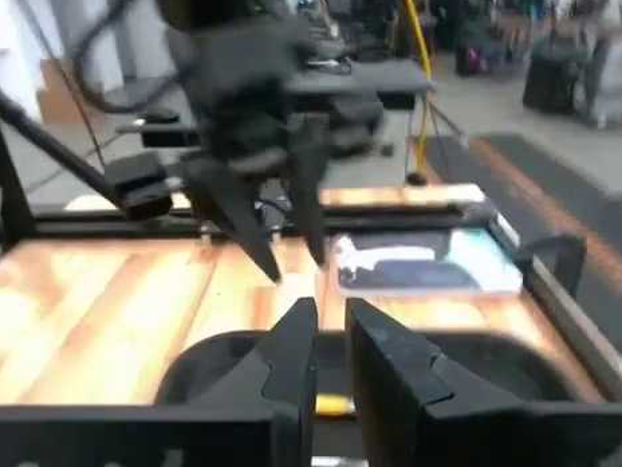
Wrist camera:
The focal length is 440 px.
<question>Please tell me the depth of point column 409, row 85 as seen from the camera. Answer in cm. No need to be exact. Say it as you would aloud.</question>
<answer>Ninety-nine centimetres</answer>
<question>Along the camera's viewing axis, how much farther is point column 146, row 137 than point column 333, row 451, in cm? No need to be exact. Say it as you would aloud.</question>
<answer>Seventy-four centimetres</answer>
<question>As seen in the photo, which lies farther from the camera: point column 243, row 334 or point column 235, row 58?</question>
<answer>Point column 243, row 334</answer>
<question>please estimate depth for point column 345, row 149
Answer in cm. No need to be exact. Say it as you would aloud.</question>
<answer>Thirty-one centimetres</answer>
